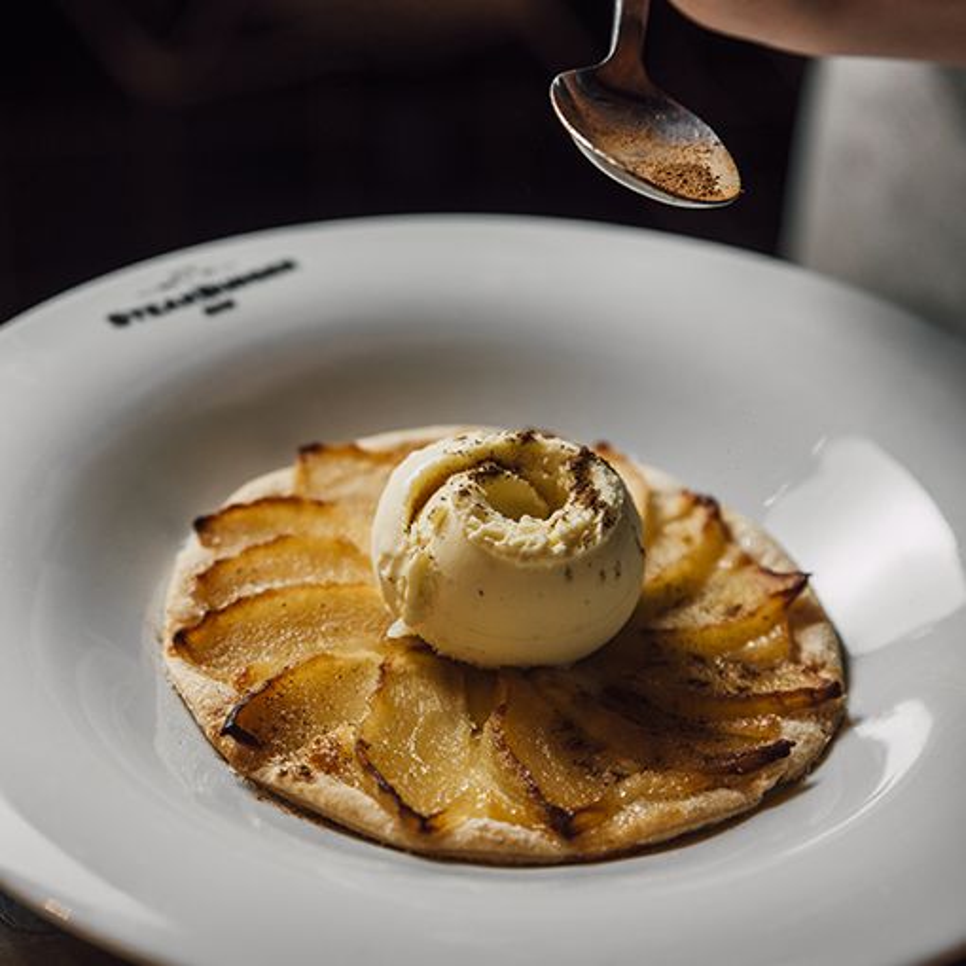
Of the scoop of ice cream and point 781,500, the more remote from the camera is point 781,500.
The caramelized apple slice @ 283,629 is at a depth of 50.2 cm.
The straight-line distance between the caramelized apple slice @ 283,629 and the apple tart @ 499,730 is 5.9 cm.
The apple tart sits 47.0 cm from the camera.
